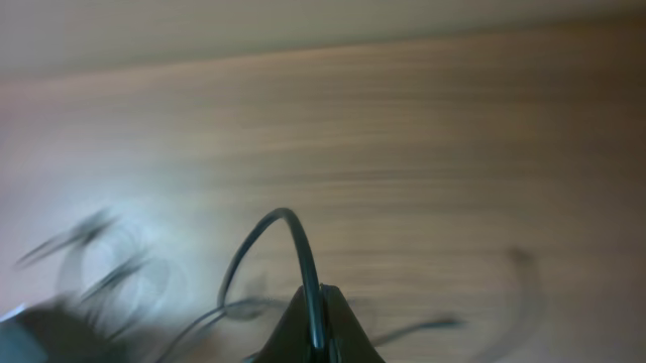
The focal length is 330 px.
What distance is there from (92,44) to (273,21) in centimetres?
29.9

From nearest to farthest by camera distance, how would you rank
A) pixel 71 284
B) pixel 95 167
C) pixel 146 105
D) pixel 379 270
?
pixel 379 270
pixel 71 284
pixel 95 167
pixel 146 105

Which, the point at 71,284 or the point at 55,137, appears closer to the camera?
the point at 71,284

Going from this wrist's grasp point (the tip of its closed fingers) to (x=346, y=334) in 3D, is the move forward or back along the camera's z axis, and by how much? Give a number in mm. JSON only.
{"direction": "back", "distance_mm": 31}

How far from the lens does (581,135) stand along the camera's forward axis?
441 mm

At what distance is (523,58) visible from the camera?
49.2 cm

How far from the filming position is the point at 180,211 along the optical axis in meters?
0.452

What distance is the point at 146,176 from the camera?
18.73 inches

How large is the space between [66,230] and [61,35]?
304mm

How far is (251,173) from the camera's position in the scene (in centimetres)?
46.3

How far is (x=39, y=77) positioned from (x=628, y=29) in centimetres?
95.8

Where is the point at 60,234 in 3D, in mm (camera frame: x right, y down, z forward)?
(-364, 76, 455)

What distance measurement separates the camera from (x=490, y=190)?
426 millimetres

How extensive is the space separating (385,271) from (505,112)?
0.285 m

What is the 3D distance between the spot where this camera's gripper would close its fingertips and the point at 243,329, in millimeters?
341

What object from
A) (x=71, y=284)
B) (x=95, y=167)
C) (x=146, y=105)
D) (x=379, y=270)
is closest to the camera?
(x=379, y=270)

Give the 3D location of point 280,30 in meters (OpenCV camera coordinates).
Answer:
(-0.062, -0.236, 0.514)

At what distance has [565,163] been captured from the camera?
430 mm

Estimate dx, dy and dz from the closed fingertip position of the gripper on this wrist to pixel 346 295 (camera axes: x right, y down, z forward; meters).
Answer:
(0.033, 0.104, 0.300)

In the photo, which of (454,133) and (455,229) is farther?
(454,133)

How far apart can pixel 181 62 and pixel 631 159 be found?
2.210 feet

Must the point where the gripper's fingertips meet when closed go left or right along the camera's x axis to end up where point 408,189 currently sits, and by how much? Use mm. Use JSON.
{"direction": "right", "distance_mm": 118}

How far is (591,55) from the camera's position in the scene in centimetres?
48.4

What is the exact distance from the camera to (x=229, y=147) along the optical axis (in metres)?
0.481

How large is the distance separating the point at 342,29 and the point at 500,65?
24.6 cm

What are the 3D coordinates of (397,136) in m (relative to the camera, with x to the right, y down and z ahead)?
(0.110, -0.062, 0.464)

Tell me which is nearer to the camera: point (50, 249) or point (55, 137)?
point (50, 249)
